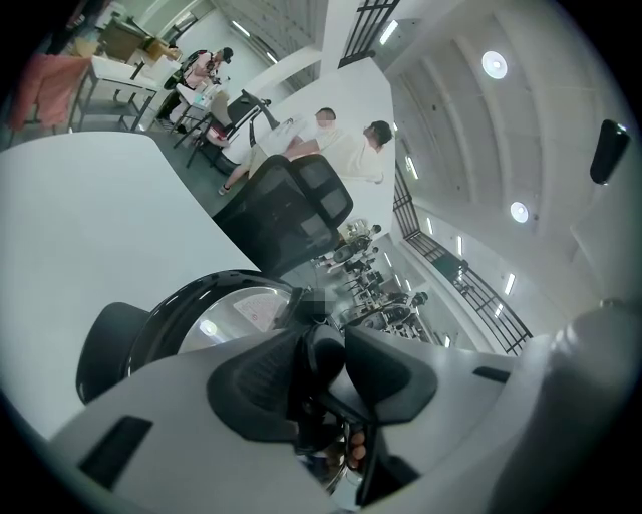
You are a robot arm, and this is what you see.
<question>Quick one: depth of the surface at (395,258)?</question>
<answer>It's 5.64 metres away.</answer>
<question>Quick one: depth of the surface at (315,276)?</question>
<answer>It's 3.65 metres away.</answer>
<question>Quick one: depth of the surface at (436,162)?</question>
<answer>It's 4.59 metres away.</answer>
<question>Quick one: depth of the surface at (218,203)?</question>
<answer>It's 1.73 metres away.</answer>
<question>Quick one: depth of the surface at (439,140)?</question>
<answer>It's 4.08 metres away.</answer>
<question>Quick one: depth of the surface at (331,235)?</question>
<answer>It's 0.81 metres away.</answer>
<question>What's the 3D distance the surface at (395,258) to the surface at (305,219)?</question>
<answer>About 5.78 metres, straight-line.</answer>
